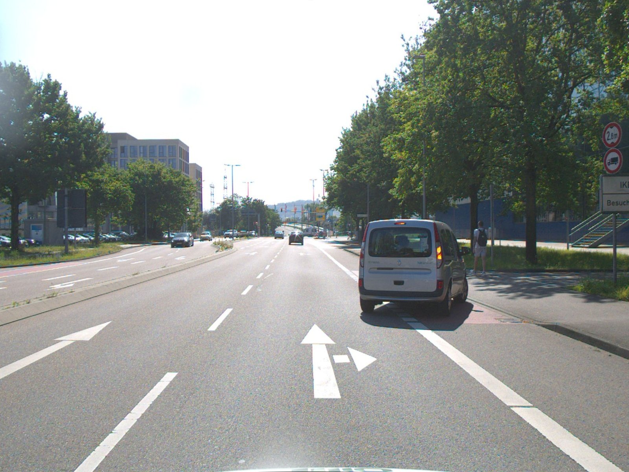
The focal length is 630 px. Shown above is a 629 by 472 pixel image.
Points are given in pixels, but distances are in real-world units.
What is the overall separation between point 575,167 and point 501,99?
607 cm

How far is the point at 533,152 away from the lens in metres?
28.9

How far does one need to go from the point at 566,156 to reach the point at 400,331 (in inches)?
993

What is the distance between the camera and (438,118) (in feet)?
111

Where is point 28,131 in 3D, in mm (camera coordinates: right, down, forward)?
(-20205, -7060, 44602)

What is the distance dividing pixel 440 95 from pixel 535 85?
4726 mm

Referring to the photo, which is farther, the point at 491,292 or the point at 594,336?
the point at 491,292

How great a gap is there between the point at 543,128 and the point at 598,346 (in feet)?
81.6

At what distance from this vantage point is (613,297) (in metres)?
13.5

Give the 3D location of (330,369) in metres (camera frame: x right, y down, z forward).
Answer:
(0.18, 1.44, 7.19)

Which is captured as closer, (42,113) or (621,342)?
(621,342)

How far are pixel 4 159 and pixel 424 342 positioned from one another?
1671 inches

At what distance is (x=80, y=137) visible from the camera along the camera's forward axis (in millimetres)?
48368

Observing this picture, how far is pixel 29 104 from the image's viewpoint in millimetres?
45316

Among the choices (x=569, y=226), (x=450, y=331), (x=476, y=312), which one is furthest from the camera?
(x=569, y=226)

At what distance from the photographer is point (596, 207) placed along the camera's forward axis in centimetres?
1562

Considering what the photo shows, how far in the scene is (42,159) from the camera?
151 ft

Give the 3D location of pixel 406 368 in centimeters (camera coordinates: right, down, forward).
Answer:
(105, 145, 729)

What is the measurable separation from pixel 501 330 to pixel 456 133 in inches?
892

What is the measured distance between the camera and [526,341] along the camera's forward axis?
9.28 metres

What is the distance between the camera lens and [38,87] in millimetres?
48578

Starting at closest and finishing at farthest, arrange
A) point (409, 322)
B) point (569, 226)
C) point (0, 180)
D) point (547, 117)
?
point (409, 322), point (547, 117), point (0, 180), point (569, 226)

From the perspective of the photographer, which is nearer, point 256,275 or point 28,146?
point 256,275
